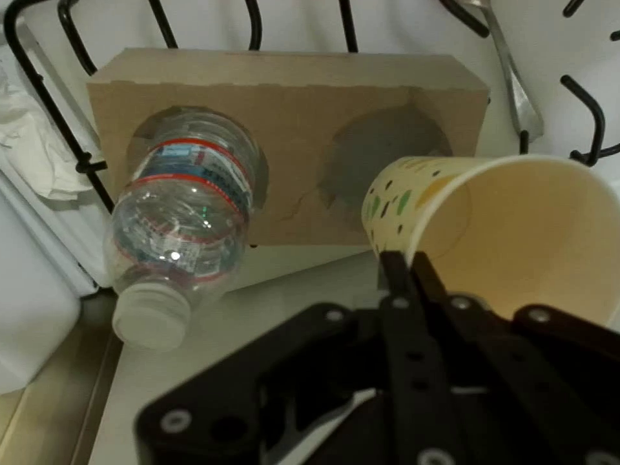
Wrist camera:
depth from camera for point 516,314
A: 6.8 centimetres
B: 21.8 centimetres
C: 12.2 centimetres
C: 12.2 centimetres
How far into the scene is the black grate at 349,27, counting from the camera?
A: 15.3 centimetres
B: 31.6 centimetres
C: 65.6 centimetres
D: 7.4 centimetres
B: 31.6 centimetres
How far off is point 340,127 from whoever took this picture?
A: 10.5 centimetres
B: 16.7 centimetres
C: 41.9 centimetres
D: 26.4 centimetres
D: 26.4 centimetres
